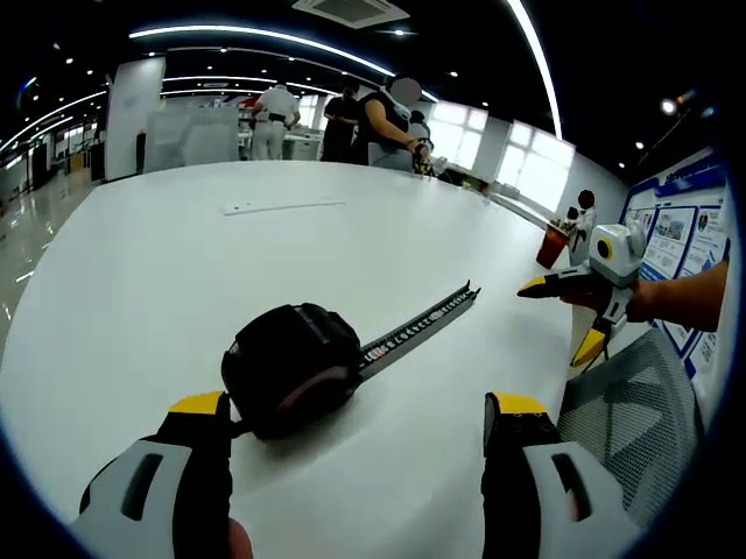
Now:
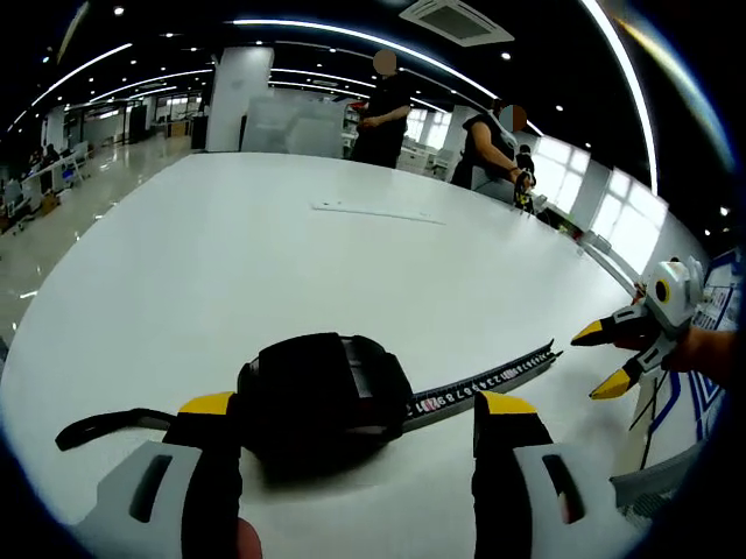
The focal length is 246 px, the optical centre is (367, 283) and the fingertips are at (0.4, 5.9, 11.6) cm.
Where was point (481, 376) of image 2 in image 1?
[413, 321]
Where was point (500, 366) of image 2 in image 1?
[427, 310]
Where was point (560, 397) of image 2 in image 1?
[489, 330]
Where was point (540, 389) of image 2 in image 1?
[469, 327]
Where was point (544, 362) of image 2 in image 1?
[466, 300]
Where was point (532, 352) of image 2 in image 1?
[453, 293]
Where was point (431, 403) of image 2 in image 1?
[377, 352]
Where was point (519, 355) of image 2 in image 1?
[442, 298]
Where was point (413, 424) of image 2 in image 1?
[366, 373]
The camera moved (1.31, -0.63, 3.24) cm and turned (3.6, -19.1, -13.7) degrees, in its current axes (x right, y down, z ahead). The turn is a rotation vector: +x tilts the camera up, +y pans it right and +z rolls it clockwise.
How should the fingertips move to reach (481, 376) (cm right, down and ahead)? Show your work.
Match in image 1: (413, 321)
Lens distortion: too large to triangulate
Depth by eye ≈ 19.8 cm
Right of the camera ≈ 10.6 cm
Down from the camera ≈ 8.6 cm
Offset = (right, down, depth) - fingertips = (10.6, 8.6, 19.8) - (0.4, 5.9, 11.6) = (10.2, 2.7, 8.2) cm
Would closing now pinch that exact spot? no
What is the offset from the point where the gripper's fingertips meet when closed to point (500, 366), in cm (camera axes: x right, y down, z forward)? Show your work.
Match in image 1: (427, 310)
Lens distortion: too large to triangulate
Depth by eye ≈ 21.3 cm
Right of the camera ≈ 13.5 cm
Down from the camera ≈ 8.4 cm
Offset = (right, down, depth) - fingertips = (13.5, 8.4, 21.3) - (0.4, 5.9, 11.6) = (13.1, 2.5, 9.7) cm
Would closing now pinch that exact spot? no
